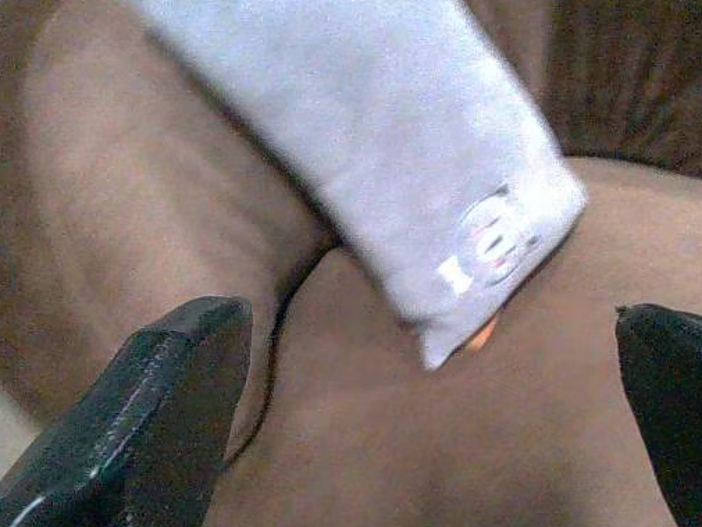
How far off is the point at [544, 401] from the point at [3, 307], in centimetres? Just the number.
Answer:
38.4
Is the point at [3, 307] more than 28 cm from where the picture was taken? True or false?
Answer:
true
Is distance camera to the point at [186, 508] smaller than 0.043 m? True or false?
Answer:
false
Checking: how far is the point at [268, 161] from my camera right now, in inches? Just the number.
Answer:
21.6
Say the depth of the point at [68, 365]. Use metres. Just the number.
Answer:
0.365
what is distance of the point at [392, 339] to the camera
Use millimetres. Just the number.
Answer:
525
